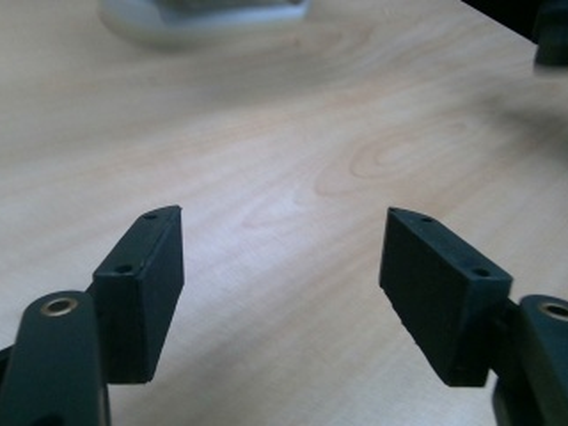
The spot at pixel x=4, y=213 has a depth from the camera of 135 mm.
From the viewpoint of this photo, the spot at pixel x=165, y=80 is 216 mm away.
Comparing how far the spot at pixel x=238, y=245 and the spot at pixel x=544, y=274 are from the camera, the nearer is the spot at pixel x=238, y=245.
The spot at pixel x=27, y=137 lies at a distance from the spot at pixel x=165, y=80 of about 84 mm.
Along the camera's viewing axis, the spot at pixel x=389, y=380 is 145 mm out.
